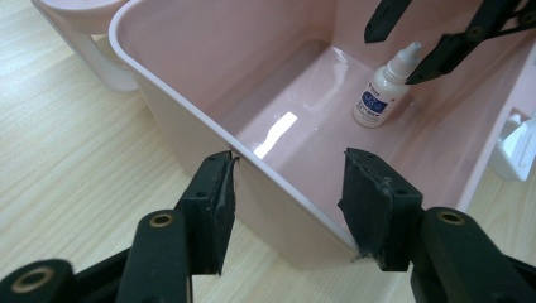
The small white bottle is roughly 3 cm across.
In the real world, the longest dimension of the small white bottle is about 8 cm.
Measured from the camera, the small white bottle is 21 cm away.
